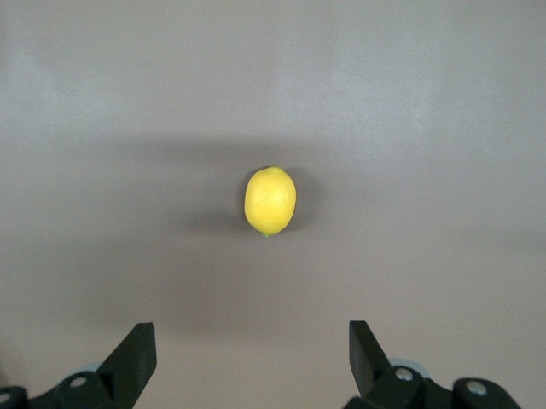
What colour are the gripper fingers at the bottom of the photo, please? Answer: The gripper fingers are black.
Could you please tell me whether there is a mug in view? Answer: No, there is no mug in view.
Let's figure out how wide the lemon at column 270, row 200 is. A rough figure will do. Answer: 0.06 meters
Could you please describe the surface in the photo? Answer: It is a plain, smooth, greyish-beige surface with soft shadows and a slight sheen.
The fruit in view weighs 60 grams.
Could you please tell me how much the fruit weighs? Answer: 60 grams
